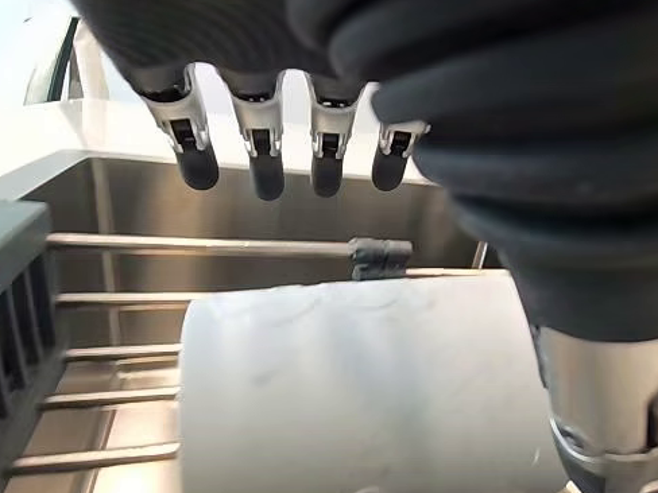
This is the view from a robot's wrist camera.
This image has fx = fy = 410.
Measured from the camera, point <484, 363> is 12.9 centimeters away.
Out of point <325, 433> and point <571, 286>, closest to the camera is point <571, 286>.
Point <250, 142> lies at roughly 16.1 centimeters from the camera.
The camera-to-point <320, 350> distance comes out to 13.2 centimeters.
